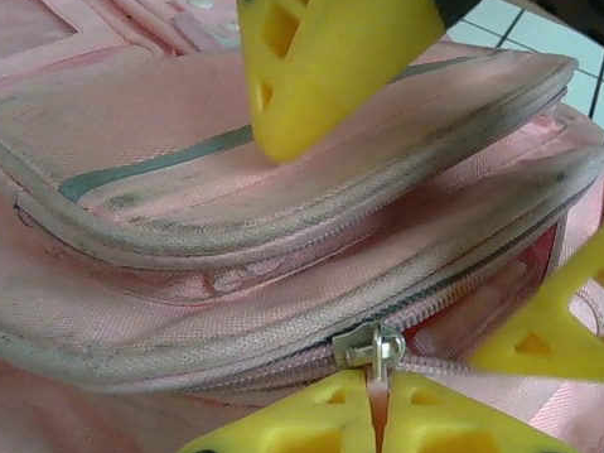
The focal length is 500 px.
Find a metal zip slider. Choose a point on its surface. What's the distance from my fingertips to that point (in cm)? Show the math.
Where the fingertips would meet: at (370, 400), depth ≈ 9.4 cm
Metal zip slider: at (375, 345), depth ≈ 9.1 cm
Ahead = object depth − fingertip depth = 9.1 − 9.4 = -0.3 cm
Right of the fingertips ≈ 0.1 cm
Down from the fingertips ≈ -1.1 cm
Total distance = √(ahead² + right² + down²) = √((-0.3)² + 0.1² + (-1.1)²) = 1.1 cm
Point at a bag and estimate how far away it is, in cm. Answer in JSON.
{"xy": [162, 279], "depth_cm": 11.0}
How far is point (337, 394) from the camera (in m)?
0.082
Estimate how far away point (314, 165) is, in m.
0.125
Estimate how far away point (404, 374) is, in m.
0.090
